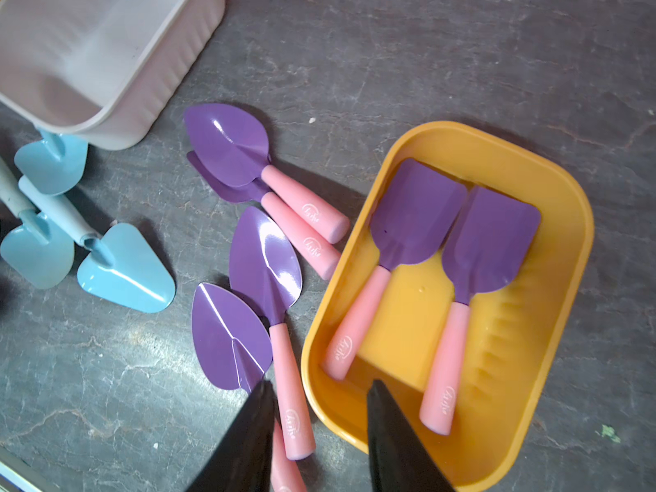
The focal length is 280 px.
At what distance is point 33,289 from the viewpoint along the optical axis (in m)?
0.29

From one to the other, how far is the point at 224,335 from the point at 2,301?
250 mm

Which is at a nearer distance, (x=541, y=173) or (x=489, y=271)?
(x=541, y=173)

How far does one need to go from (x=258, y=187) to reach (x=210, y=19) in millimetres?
187

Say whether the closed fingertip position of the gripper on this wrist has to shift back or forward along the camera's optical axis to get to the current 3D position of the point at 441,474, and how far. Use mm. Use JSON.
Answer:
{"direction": "back", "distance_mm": 34}

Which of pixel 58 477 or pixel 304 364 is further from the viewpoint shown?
pixel 58 477

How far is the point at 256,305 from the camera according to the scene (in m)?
0.28

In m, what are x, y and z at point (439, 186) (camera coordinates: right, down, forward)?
(0.101, -0.051, 0.256)

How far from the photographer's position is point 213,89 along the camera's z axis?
1.014ft

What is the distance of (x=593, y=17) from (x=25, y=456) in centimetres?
73.0

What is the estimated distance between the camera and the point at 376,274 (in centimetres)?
25.7

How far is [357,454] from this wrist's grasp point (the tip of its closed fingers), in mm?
215

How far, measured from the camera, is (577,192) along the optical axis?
0.22m

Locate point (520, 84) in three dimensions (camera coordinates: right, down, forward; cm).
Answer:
(20.5, -16.1, 30.1)

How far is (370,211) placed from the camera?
0.23 m

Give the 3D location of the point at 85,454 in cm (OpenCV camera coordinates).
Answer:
(-24.0, 19.2, 26.7)

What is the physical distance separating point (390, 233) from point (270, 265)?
12.4cm

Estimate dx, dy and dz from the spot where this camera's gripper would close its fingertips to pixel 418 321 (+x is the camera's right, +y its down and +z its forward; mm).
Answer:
(90, 18, 175)

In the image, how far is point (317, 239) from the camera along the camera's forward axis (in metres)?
0.24

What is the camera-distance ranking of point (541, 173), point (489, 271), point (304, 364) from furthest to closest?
point (489, 271) → point (541, 173) → point (304, 364)

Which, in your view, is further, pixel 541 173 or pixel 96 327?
pixel 96 327

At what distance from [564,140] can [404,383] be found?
0.28 m

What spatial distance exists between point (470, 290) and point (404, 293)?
0.06 meters

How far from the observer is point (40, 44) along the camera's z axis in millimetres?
291

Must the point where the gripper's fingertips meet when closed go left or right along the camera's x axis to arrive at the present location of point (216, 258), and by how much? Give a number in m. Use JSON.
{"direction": "left", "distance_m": 0.115}

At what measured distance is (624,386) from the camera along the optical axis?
0.872 feet

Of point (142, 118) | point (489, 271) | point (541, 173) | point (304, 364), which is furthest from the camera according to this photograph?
point (142, 118)
